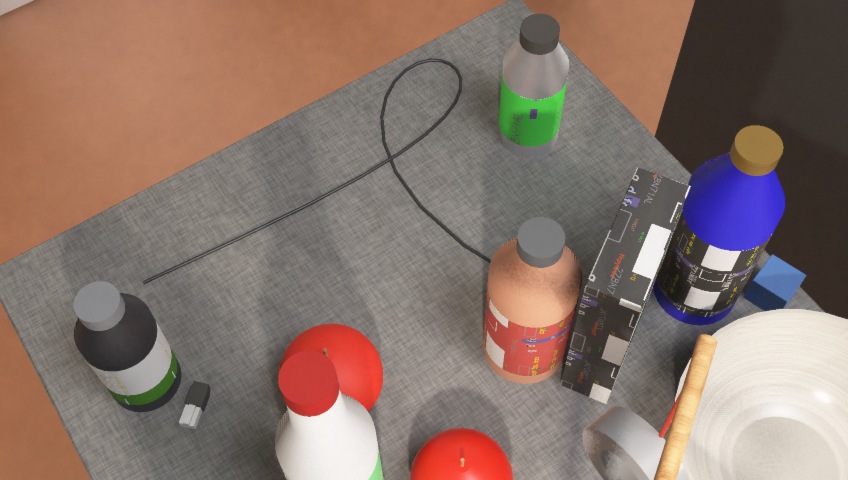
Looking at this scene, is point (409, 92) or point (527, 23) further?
point (409, 92)

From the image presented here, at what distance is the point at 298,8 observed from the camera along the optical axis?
7.014 feet

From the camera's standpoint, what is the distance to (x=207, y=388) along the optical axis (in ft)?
2.504

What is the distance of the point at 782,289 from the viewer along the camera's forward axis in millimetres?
776

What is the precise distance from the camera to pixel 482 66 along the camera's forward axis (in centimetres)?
92.9

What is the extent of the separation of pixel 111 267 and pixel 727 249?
47.7 cm

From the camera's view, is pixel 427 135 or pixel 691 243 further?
pixel 427 135

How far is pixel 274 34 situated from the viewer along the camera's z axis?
210.3 cm

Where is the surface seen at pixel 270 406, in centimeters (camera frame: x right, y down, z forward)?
(-11.4, 12.4, 76.7)

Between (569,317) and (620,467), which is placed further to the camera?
(569,317)

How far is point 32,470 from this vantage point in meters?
1.644

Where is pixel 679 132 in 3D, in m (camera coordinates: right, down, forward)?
(0.343, -0.144, 1.381)

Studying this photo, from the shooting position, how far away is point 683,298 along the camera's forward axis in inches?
30.25

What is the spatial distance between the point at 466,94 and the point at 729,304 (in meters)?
0.297

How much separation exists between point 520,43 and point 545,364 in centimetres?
24.4

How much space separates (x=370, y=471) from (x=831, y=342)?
34.9cm

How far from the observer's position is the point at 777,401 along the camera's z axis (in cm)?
75.4
